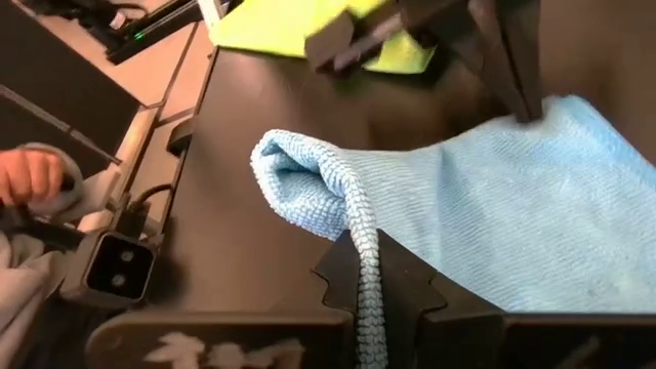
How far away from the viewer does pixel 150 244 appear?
25.8 centimetres

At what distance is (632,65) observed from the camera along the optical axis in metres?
0.169

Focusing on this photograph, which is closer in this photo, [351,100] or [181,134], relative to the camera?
[351,100]

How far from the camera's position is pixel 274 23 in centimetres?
33.9

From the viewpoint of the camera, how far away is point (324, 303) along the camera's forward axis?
60mm

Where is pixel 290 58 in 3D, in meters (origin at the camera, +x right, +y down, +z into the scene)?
(-0.037, -0.122, 0.317)

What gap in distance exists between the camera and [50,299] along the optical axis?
540 mm

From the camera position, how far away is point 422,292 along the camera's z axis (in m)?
0.065

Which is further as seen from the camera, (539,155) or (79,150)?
(79,150)

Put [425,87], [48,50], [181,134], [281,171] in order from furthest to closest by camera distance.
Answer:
[48,50]
[181,134]
[425,87]
[281,171]

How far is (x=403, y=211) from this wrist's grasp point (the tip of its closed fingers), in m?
0.036

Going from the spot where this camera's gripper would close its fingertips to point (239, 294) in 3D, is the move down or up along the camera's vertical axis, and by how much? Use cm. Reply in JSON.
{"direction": "down", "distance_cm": 5.0}

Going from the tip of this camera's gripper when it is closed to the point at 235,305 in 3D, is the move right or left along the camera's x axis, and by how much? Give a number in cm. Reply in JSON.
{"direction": "left", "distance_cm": 7.0}

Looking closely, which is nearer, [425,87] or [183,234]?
[425,87]

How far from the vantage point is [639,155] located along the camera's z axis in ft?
0.475

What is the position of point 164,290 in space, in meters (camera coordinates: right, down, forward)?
(-0.122, 0.077, 0.244)

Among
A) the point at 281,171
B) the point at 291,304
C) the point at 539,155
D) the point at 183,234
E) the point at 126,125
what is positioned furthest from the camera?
the point at 126,125

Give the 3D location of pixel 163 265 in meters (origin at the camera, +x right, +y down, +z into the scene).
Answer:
(-0.129, 0.062, 0.258)

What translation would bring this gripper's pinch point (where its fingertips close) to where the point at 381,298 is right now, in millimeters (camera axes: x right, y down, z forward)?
(2, 9, -27)

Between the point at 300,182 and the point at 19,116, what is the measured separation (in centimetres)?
238.1

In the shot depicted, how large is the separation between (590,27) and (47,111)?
249.6cm

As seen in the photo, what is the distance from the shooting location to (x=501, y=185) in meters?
0.160

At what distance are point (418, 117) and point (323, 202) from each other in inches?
5.05

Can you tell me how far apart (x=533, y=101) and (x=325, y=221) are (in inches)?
4.95

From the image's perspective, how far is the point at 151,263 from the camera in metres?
0.253

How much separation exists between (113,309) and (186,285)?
0.056 metres

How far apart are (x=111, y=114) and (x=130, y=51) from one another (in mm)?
2049
